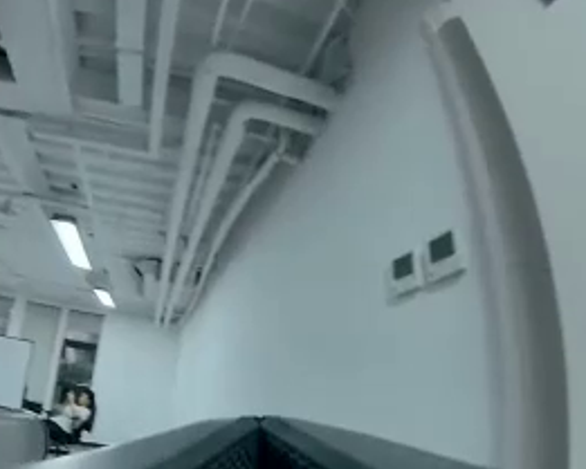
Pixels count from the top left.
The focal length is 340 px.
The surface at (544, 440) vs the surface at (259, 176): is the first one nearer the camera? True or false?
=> true
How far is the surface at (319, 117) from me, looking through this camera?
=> Around 1.29m.
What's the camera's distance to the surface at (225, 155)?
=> It's 1.44m away.
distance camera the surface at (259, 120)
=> Close to 1.37m.
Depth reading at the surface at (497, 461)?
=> Approximately 0.38m.
